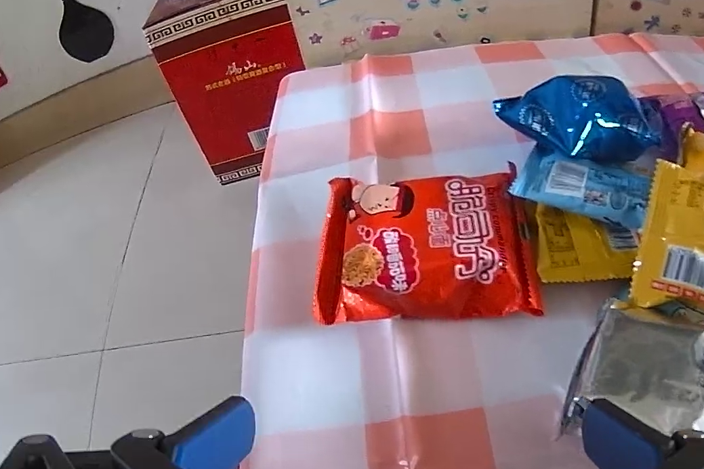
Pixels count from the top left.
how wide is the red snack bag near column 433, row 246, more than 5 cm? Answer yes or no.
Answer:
Yes
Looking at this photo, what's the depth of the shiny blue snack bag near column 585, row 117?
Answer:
24.1 cm
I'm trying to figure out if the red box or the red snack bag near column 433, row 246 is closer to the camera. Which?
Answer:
The red snack bag
